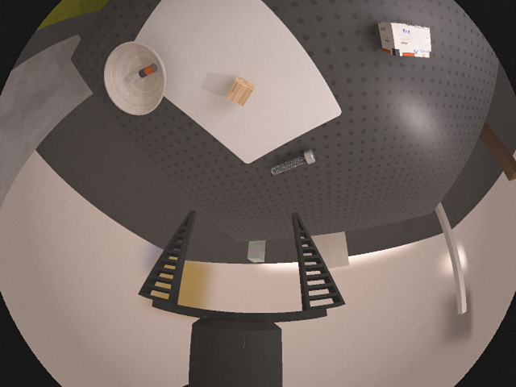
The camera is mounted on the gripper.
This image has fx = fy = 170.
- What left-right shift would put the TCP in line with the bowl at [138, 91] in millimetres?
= left: 242
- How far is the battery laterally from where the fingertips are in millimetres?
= left: 201
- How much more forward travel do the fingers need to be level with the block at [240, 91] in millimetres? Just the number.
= 200
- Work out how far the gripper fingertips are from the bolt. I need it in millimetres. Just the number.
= 272
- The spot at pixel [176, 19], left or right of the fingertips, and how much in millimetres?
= left: 123
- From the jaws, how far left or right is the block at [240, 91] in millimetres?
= left: 16
